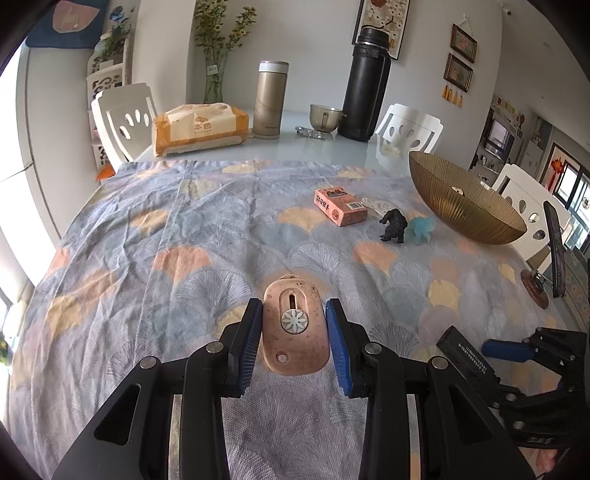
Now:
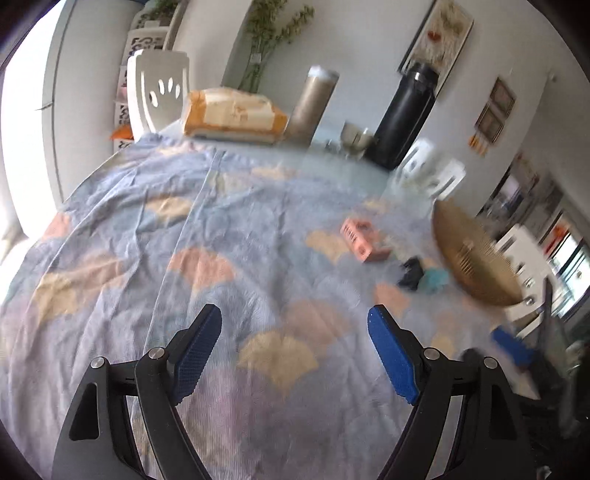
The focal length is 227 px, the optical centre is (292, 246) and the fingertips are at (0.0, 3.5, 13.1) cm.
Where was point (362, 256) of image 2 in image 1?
[337, 221]
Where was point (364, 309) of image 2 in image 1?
[343, 269]
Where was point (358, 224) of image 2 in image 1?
[328, 192]
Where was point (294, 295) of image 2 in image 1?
[269, 267]
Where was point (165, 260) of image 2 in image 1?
[149, 263]
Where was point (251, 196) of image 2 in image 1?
[222, 192]
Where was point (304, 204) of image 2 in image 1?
[274, 187]
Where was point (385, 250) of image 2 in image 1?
[360, 210]
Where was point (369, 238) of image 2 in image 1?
[341, 202]
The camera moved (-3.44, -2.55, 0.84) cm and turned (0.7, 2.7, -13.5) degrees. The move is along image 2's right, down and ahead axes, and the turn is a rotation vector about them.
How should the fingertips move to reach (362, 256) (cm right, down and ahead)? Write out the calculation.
In image 1: (337, 221)
Lens distortion: small
With the camera's turn undone = (337, 221) rotated by (-0.7, -2.7, 13.5) degrees = (330, 234)
Disparity in x = 330 - 362 = -32 px
Pixels from centre = 330 - 292 = 38 px
Depth = (focal length × move right - pixels from centre × move ahead) / disparity = (227 × (-3.44) - 38 × 0.84) / (-32) = (-780.88 - 31.92) / (-32) = -812.8 / (-32) = 25.4 cm
Right of the camera ≈ 8.2 cm
Down from the camera ≈ 1.2 cm
Offset = (right, down, depth) - fingertips = (8.2, 1.2, 25.4) - (0.0, 3.5, 13.1) = (8.2, -2.3, 12.3) cm
Would the fingertips close on that exact spot? no
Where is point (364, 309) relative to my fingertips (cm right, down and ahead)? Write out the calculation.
In image 1: (343, 269)
Lens distortion: small
With the camera's turn undone = (343, 269) rotated by (-0.7, -2.7, 13.5) degrees = (325, 282)
Disparity in x = 325 - 364 = -39 px
Pixels from centre = 325 - 292 = 33 px
Depth = (focal length × move right - pixels from centre × move ahead) / disparity = (227 × (-3.44) - 33 × 0.84) / (-39) = (-780.88 - 27.72) / (-39) = -808.6 / (-39) = 20.7 cm
Right of the camera ≈ 7.0 cm
Down from the camera ≈ 6.1 cm
Offset = (right, down, depth) - fingertips = (7.0, 6.1, 20.7) - (0.0, 3.5, 13.1) = (7.0, 2.6, 7.6) cm
Would the fingertips close on that exact spot? no
